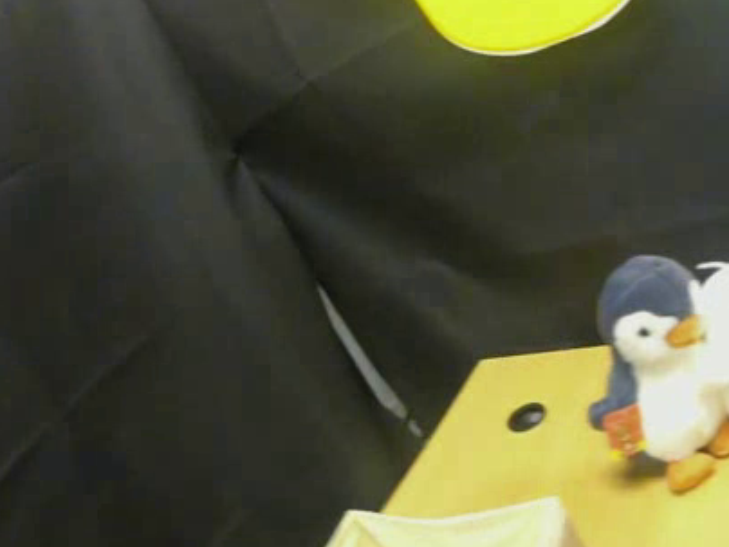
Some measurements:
| nearer the camera, the point at column 275, row 428 or the dark-hooded penguin seen at column 659, row 378 | The dark-hooded penguin seen at column 659, row 378. |
| farthest of the point at column 544, row 143 and the point at column 367, row 472 | The point at column 367, row 472. |
| farther from lens, the point at column 441, row 67 or the point at column 659, row 417 | The point at column 441, row 67. |
| depth reading for the point at column 516, row 89 | 67 cm. |
| depth of the point at column 334, row 138 | 88 cm. |
| spatial distance the dark-hooded penguin seen at column 659, row 378 to the point at column 275, row 428 | 71 cm. |
| the point at column 659, row 417 distance from the point at column 544, row 143 | 40 cm. |
